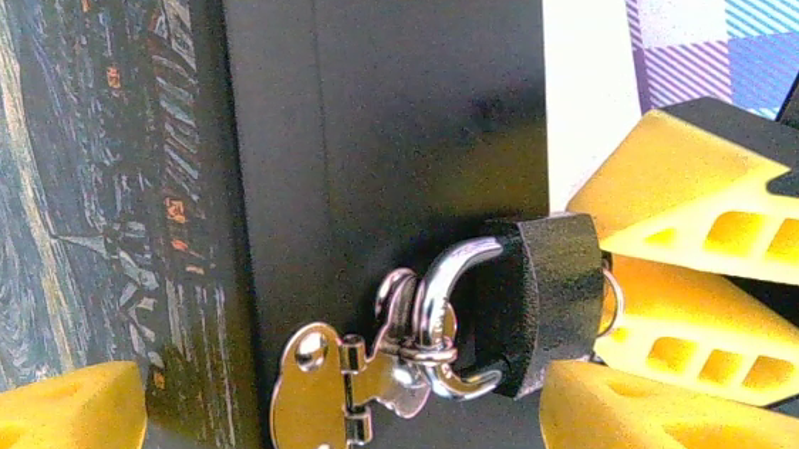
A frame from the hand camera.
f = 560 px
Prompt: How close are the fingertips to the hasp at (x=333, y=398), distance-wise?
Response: Distance is 12 mm.

